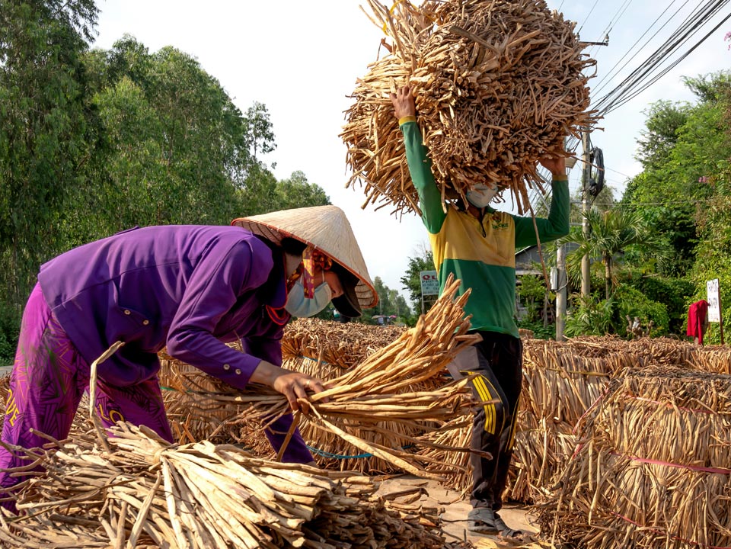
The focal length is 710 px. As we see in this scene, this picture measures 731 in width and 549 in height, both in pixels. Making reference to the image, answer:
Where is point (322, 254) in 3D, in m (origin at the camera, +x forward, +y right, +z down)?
(2.42, -0.14, -0.07)

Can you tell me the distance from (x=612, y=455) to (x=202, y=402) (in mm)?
1803

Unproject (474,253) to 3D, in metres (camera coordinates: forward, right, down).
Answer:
(3.31, 0.52, -0.10)

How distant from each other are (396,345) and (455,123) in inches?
56.8

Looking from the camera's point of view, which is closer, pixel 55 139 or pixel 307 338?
pixel 307 338

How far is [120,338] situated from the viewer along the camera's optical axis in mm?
2351

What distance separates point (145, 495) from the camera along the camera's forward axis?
5.86ft

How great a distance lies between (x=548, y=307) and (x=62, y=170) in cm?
1507

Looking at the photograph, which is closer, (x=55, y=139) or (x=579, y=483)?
(x=579, y=483)

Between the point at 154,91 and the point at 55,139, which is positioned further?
the point at 154,91

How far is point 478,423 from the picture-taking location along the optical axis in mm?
3188

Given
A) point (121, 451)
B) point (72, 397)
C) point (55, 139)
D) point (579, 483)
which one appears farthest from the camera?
point (55, 139)

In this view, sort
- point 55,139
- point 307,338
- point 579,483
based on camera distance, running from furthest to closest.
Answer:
point 55,139
point 307,338
point 579,483

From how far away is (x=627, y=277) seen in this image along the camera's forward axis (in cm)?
1907

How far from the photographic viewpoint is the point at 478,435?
3.19 meters

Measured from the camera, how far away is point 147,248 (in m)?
2.36

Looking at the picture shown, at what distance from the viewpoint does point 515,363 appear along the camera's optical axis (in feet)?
10.8

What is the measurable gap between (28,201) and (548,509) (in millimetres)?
18459

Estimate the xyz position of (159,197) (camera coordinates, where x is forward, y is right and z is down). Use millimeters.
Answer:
(24010, -6698, -2541)

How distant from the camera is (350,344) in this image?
16.4 feet

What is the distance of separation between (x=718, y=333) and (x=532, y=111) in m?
10.6

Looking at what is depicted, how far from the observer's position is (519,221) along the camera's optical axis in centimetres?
357

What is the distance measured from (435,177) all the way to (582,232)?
14620 millimetres
